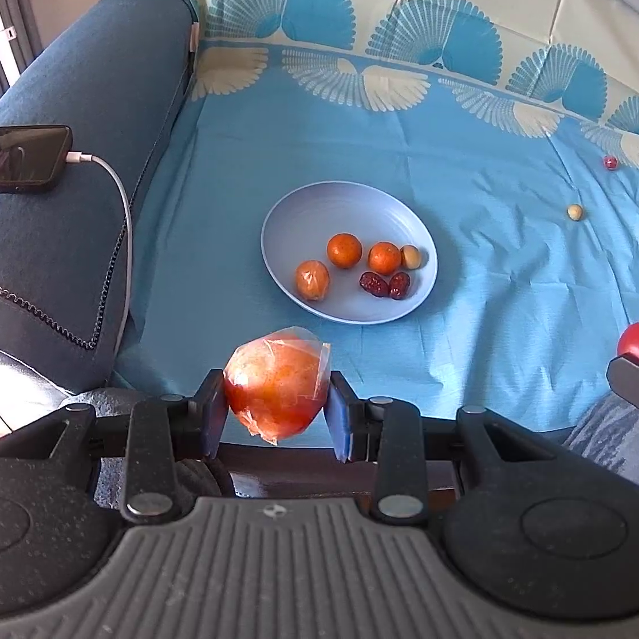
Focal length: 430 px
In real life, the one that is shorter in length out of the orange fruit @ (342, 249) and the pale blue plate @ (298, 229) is the orange fruit.
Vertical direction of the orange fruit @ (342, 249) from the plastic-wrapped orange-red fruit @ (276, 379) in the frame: up
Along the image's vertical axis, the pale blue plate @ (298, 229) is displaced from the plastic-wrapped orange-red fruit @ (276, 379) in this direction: up.
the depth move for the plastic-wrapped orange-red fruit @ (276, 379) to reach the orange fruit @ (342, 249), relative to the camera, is farther
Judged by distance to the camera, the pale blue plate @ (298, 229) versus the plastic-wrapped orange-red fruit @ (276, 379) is farther.
